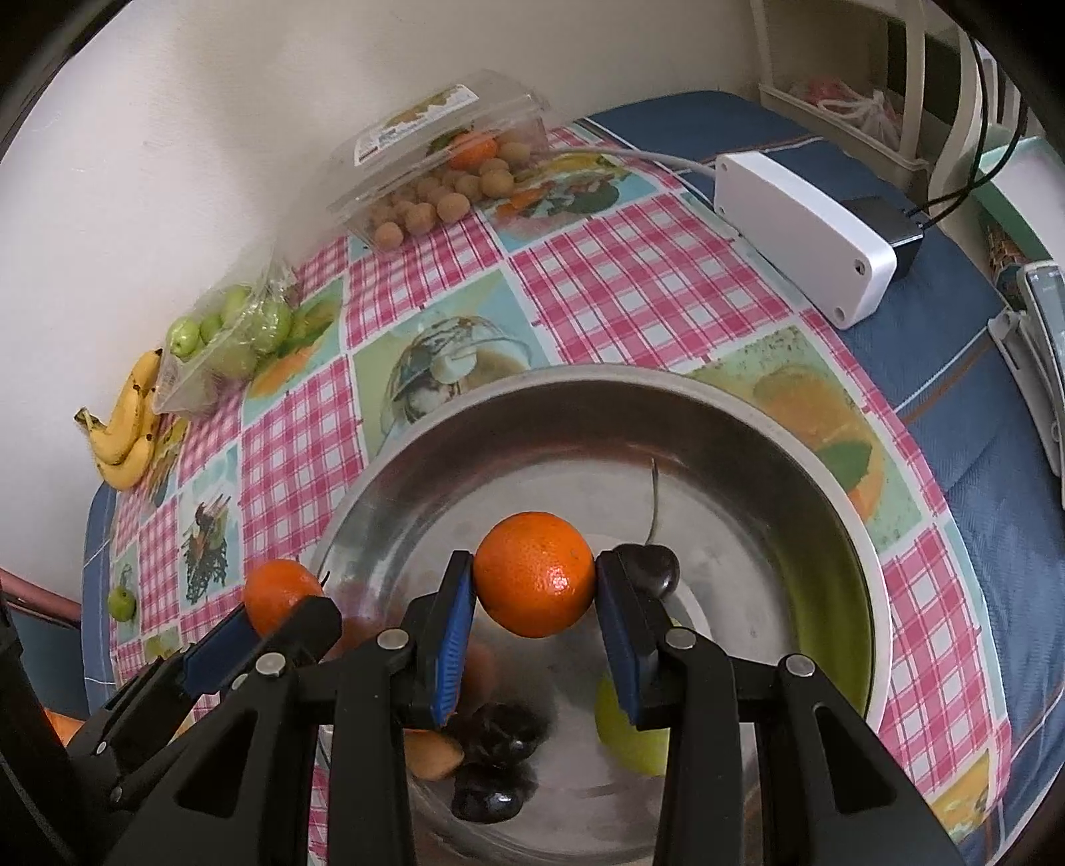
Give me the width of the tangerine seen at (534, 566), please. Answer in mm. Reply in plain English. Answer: The tangerine seen at (534, 566) has a width of 34 mm.
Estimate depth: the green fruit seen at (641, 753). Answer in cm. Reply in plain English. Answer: The distance from the camera to the green fruit seen at (641, 753) is 9.9 cm.
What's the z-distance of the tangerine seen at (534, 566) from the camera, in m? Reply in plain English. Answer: Measured from the camera, the tangerine seen at (534, 566) is 0.104 m away.
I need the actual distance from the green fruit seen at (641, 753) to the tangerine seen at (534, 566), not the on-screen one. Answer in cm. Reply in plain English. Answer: The real-world distance between the green fruit seen at (641, 753) and the tangerine seen at (534, 566) is approximately 7.2 cm.
